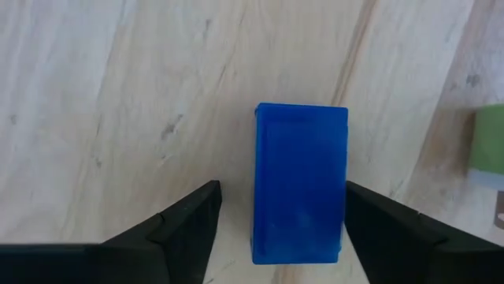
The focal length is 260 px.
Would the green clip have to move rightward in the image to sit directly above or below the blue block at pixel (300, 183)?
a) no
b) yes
a
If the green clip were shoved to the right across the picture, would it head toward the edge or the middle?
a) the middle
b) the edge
b
